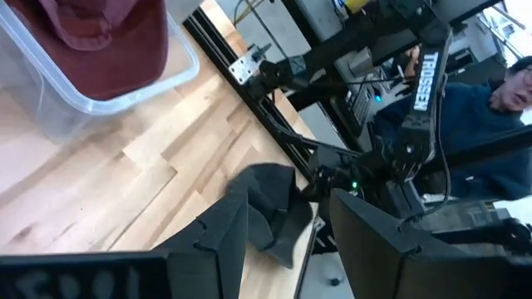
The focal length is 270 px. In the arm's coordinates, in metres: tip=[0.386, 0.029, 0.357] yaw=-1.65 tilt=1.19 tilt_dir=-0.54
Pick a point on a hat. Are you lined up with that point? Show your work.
Hat: at (102, 36)
Spot straight below the gripper: (45, 294)
Gap right in the image ≈ -0.086 m (measured in the arm's xy plane; from this camera angle, the point appears right of the landing spot)
Gap up in the image ≈ 0.272 m
Image right, in the arm's axes = (cos(yaw), sin(yaw)) = (cos(-1.65), sin(-1.65)) = (-0.079, -0.997)
Image up, in the arm's axes = (-sin(yaw), cos(yaw)) = (0.997, -0.079)
Move = gap right · image right + gap up · image up = -0.086 · (-0.079, -0.997) + 0.272 · (0.997, -0.079) = (0.278, 0.064) m
Target = tip + move = (0.386, 0.029) + (0.278, 0.064) = (0.664, 0.093) m
Distance to move = √(0.278² + 0.064²) = 0.285 m
Lined up (within 0.02 m)? 0.285 ≥ 0.02, so no
